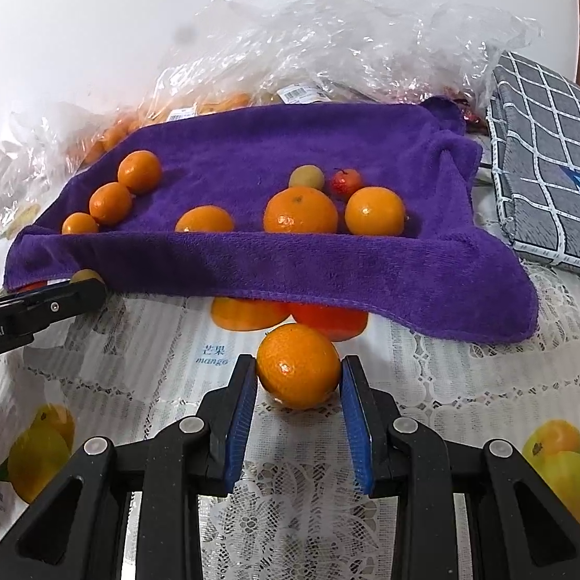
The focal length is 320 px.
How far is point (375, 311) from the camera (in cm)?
15.0
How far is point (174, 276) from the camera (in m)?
0.170
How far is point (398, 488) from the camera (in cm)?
6.2
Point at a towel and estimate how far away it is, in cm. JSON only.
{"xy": [272, 262], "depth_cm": 15.1}
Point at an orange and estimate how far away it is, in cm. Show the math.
Position in the image: (299, 366)
Opposite edges: (262, 341), (334, 391)
Apparent size = √((334 − 262)² + (391 − 341)²) = 88 px
True size ≈ 3.2 cm
Depth = focal length × true size ÷ apparent size = 320 × 3.2 ÷ 88 = 11.6 cm
